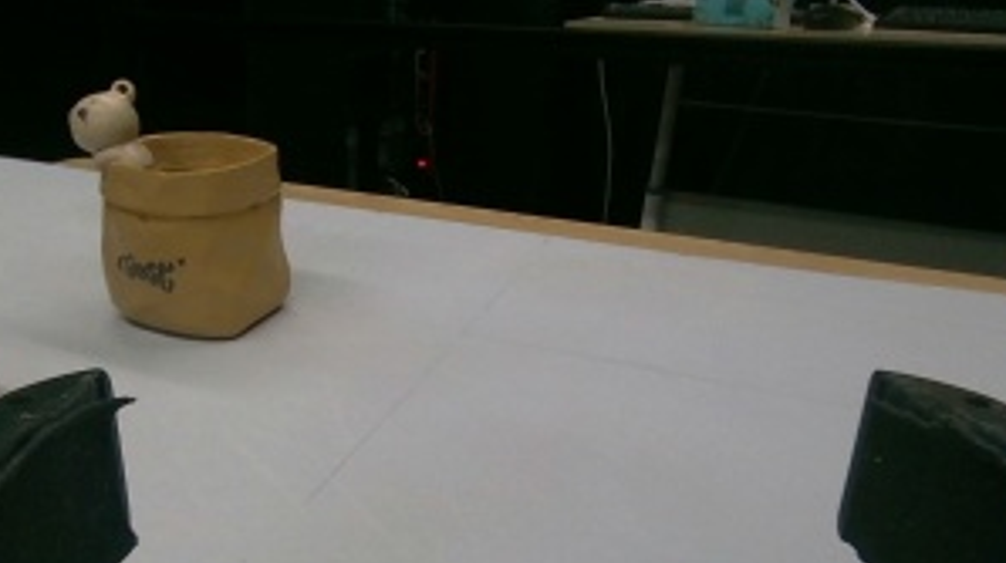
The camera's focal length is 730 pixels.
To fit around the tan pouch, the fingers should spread 7.6cm.
